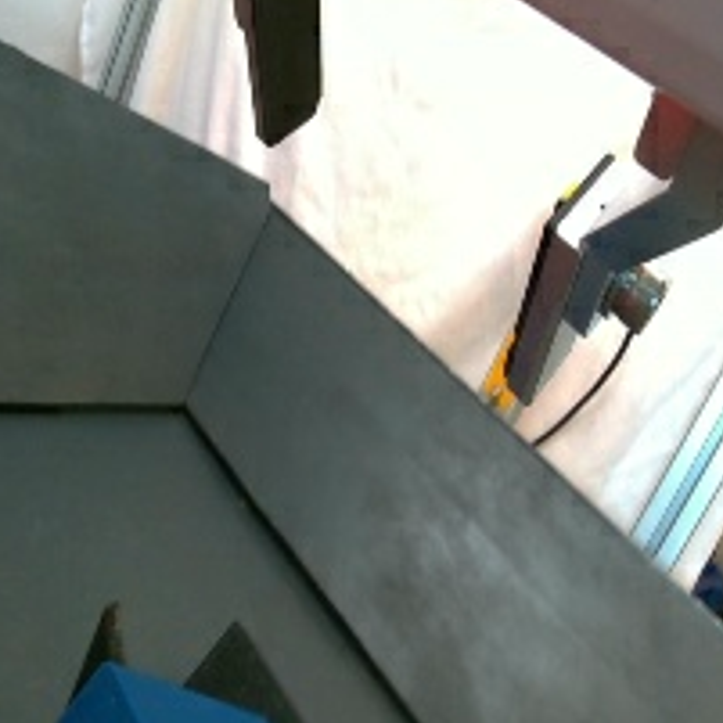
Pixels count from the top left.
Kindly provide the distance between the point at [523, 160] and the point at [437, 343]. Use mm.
194 mm
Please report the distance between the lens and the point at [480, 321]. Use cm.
64.8 cm
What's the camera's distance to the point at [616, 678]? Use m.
0.412 m
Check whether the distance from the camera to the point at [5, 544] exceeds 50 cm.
no
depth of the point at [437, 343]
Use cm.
66.2 cm
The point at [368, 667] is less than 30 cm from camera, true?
no
